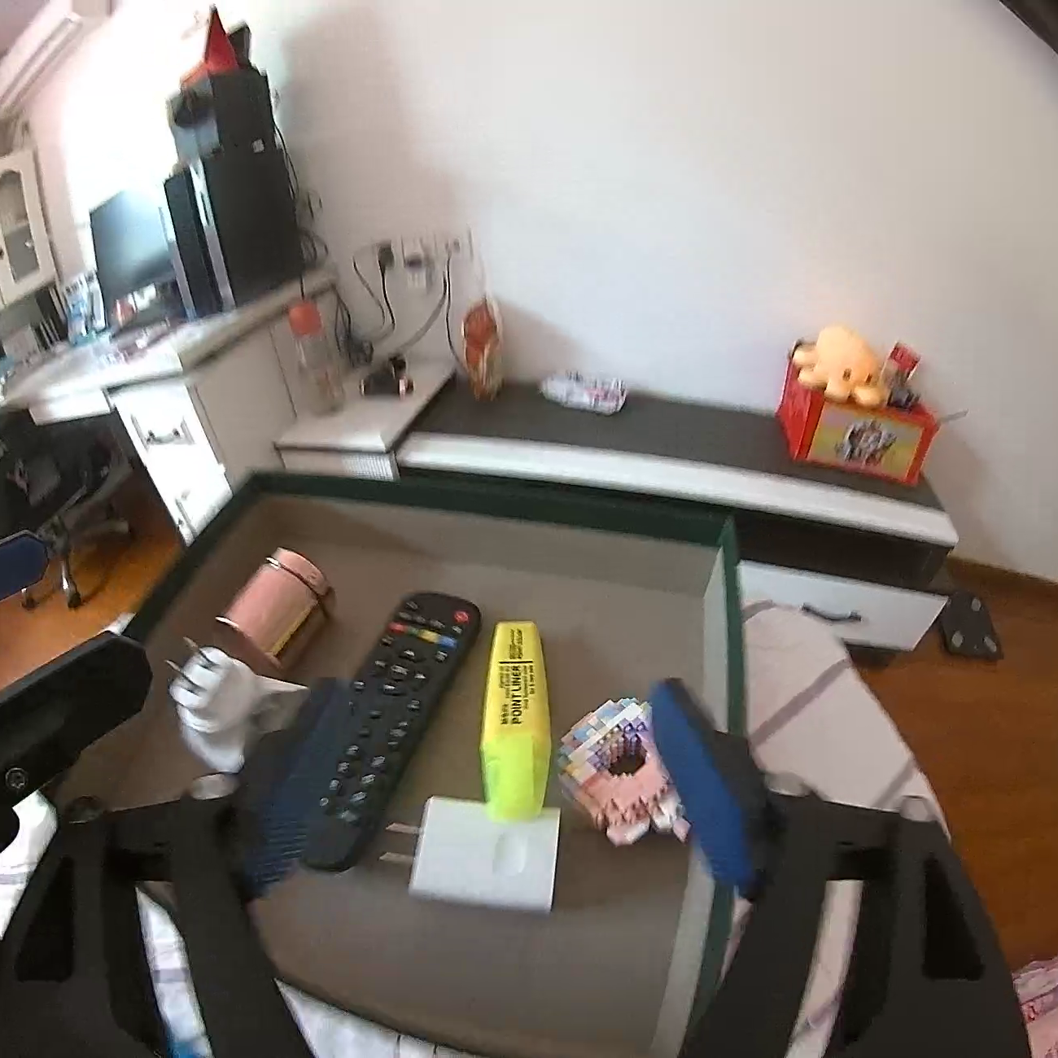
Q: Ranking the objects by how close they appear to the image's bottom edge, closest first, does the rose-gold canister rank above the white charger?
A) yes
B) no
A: B
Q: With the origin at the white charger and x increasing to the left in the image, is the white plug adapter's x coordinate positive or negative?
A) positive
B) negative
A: A
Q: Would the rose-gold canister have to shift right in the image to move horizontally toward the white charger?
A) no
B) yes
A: B
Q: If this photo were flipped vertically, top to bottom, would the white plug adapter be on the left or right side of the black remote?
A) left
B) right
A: A
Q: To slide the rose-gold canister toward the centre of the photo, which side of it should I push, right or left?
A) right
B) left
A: B
